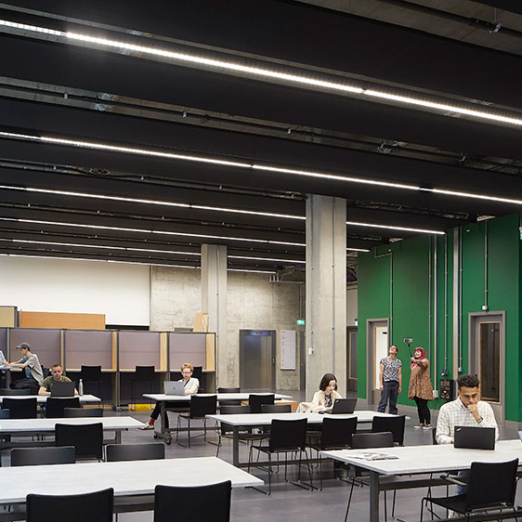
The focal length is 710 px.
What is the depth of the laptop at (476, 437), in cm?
603.5
